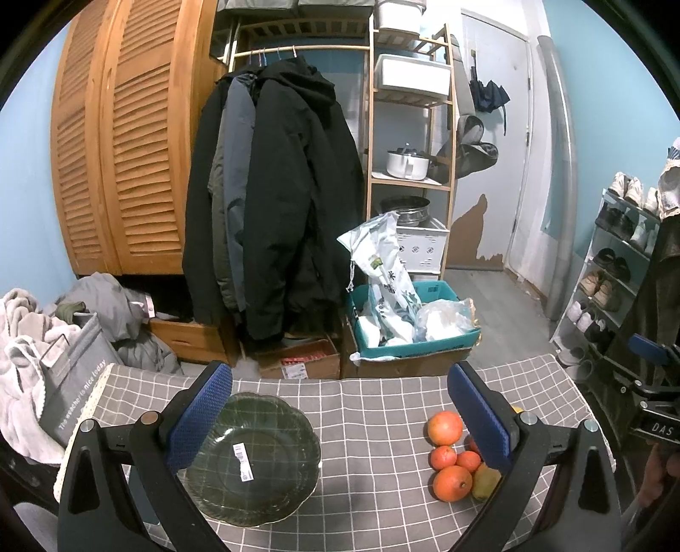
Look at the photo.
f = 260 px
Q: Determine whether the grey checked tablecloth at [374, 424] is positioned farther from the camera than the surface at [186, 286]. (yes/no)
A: No.
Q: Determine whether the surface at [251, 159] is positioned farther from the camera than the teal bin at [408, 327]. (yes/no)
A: No.
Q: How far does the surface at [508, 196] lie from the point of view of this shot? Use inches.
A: 60.5
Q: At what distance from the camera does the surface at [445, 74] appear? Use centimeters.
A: 54.9
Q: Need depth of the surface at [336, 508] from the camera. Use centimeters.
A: 27.6
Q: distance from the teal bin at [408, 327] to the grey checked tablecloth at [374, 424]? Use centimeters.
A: 34.3
